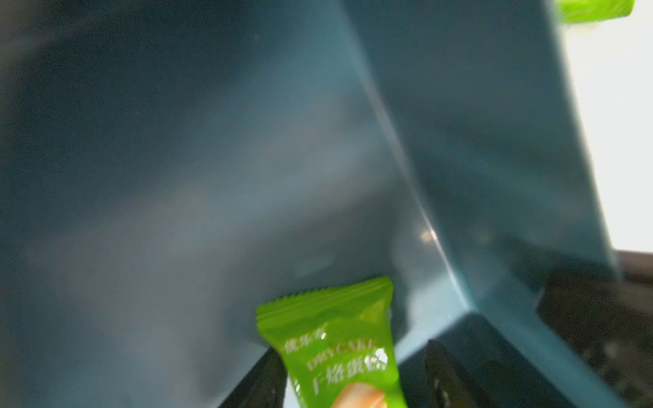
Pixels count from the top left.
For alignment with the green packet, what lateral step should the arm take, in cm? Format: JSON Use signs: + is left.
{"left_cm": 0.3}
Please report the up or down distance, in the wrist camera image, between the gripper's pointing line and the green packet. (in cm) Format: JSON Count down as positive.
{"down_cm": -1.4}
